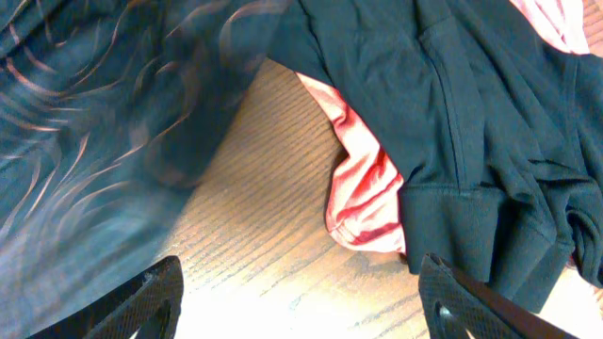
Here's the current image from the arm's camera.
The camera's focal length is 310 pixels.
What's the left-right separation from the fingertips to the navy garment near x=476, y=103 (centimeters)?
Right 13.1 centimeters
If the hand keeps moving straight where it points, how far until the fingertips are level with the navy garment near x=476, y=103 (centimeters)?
About 15.4 centimeters
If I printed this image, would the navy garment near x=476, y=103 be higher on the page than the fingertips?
Yes
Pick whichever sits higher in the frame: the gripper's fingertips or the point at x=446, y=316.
The gripper's fingertips
